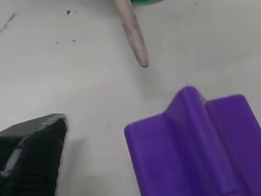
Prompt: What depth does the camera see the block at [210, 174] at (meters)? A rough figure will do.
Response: 0.08 meters

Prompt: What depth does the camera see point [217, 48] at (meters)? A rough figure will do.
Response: 0.13 meters

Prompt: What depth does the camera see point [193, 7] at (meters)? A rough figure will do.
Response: 0.14 meters

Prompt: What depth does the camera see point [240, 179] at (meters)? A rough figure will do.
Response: 0.08 meters

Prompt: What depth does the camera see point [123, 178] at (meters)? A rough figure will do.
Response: 0.11 meters

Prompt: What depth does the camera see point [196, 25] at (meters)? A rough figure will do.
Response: 0.13 meters

